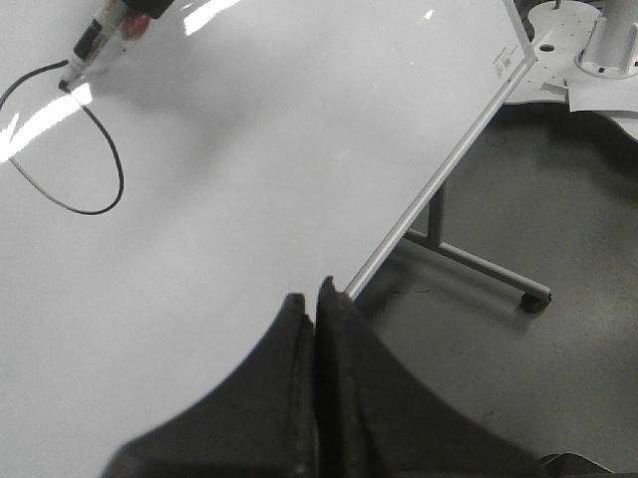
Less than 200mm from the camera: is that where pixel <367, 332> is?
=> yes
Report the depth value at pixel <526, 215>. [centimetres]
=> 156.1cm
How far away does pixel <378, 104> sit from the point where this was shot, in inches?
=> 21.7in
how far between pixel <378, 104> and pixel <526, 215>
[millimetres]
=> 1176mm
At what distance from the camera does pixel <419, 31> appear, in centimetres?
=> 60.4cm
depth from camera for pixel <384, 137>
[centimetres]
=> 55.7cm
